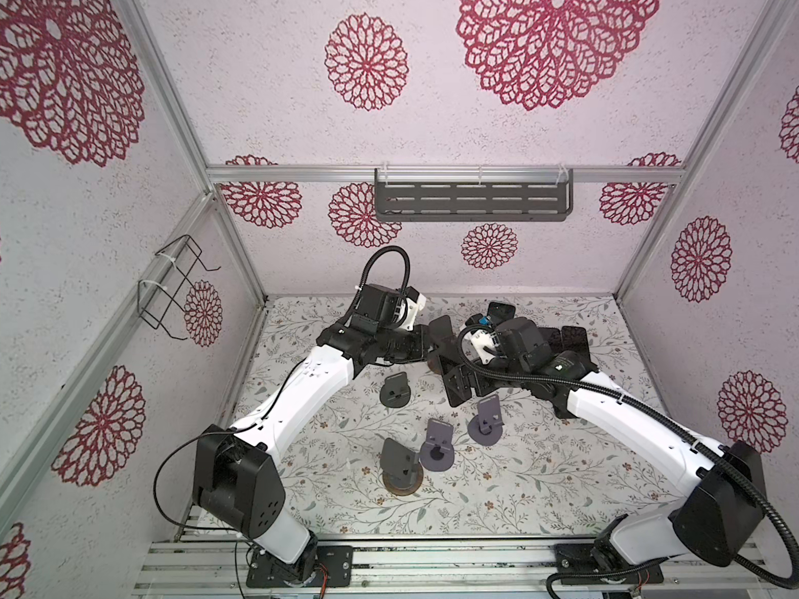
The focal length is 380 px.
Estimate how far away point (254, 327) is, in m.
1.23
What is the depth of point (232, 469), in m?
0.48
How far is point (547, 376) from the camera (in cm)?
56.4
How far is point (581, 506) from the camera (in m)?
0.83
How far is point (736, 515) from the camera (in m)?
0.42
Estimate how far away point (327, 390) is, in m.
0.54
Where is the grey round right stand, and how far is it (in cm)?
(485, 428), 89.2 cm
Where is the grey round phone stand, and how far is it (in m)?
(438, 454), 0.888 m
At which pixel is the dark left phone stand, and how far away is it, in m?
(395, 392), 0.961 m
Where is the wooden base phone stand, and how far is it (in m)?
(403, 471), 0.808 m
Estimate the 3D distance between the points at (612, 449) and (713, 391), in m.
0.27
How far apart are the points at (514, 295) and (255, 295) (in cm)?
84.7
